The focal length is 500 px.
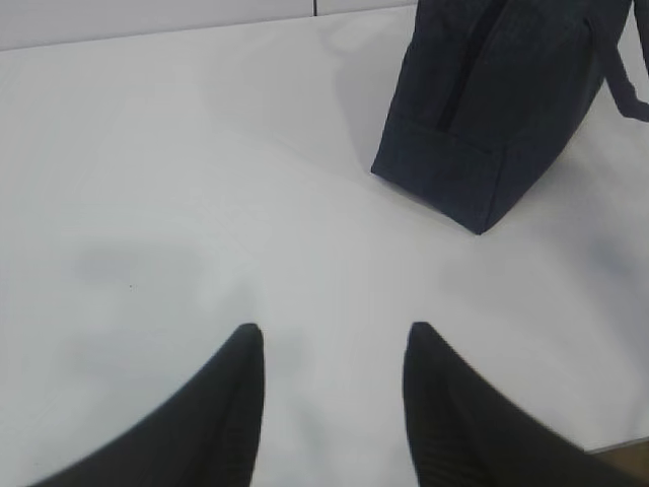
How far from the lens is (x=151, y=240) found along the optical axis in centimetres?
43.8

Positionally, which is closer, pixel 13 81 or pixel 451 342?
pixel 451 342

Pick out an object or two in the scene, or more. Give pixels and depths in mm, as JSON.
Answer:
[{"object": "bag", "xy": [498, 100], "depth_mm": 368}]

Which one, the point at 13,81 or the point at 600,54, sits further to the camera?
the point at 13,81

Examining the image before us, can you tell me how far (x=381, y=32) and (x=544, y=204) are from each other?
30.5cm

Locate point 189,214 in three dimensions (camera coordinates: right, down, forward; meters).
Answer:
(-0.124, -0.011, 0.456)

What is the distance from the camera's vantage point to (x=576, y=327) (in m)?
0.391

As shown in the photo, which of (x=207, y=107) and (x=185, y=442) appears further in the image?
(x=207, y=107)

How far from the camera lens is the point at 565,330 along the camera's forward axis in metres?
0.389

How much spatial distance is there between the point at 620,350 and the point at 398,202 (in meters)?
0.212

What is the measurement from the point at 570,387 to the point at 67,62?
615 millimetres

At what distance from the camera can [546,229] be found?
44.8 cm

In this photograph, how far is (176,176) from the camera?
19.12 inches

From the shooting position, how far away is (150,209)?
1.510ft

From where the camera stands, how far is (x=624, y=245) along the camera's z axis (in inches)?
17.26

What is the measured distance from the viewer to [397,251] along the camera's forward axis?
433 millimetres

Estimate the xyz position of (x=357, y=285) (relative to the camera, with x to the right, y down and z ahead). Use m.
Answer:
(0.027, 0.049, 0.412)

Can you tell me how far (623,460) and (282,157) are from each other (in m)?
0.370
